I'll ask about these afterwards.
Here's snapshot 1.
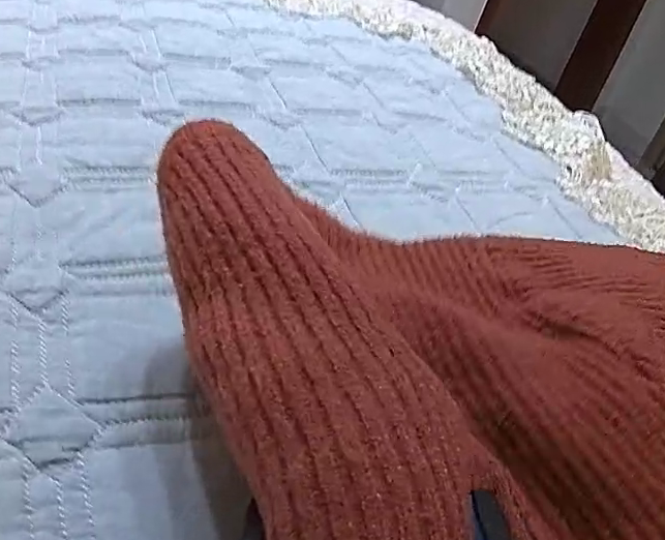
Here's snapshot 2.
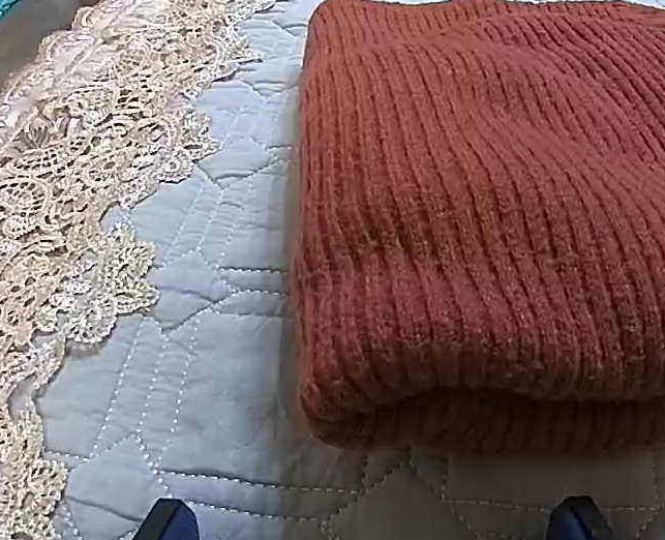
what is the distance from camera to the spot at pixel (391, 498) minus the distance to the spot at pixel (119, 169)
-10.3 cm
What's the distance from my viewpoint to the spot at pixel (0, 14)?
46.2 cm
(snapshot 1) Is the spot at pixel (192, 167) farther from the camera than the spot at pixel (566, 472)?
Yep
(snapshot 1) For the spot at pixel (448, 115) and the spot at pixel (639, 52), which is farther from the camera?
The spot at pixel (639, 52)
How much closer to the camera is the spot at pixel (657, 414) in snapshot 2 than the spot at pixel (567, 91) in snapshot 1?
286.7 cm
